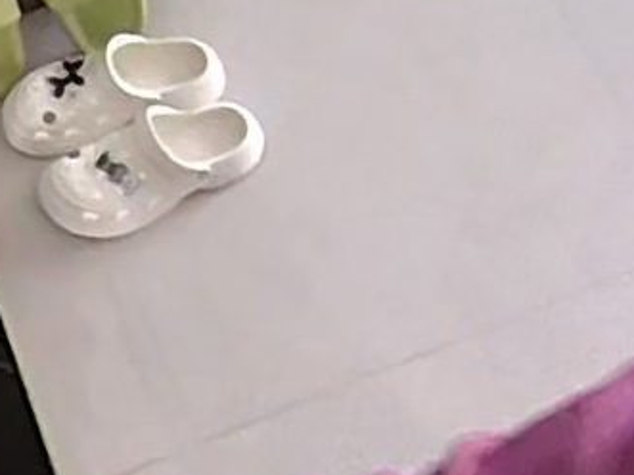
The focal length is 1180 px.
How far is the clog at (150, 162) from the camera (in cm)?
135.4
